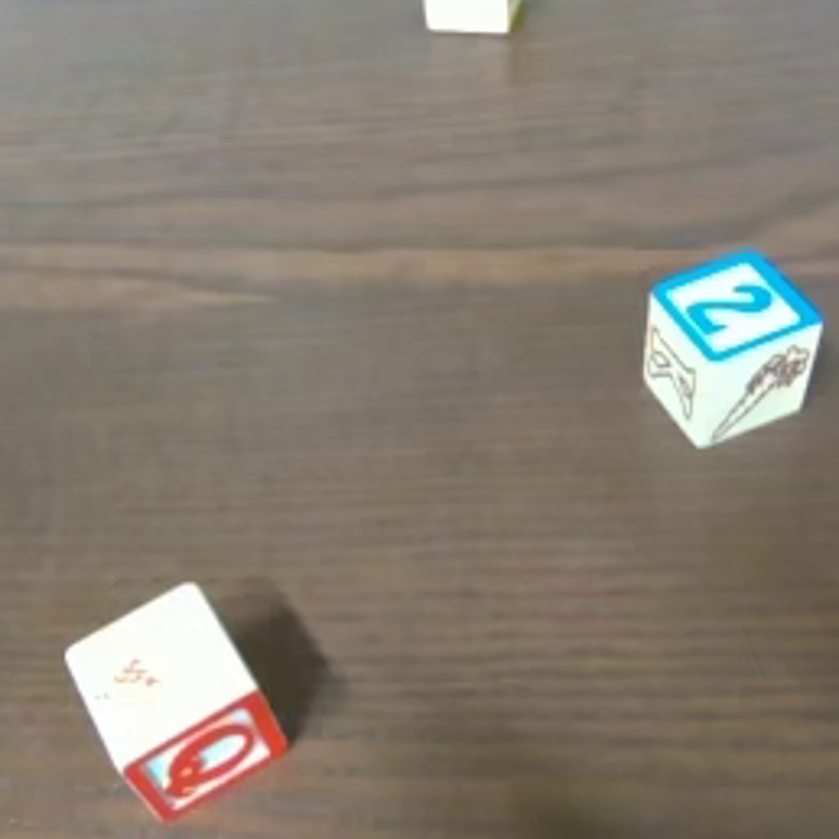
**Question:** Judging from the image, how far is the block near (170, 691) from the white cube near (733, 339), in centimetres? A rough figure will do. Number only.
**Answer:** 14

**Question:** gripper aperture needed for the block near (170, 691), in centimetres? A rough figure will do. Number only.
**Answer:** 3

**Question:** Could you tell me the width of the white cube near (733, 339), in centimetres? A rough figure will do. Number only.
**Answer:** 4

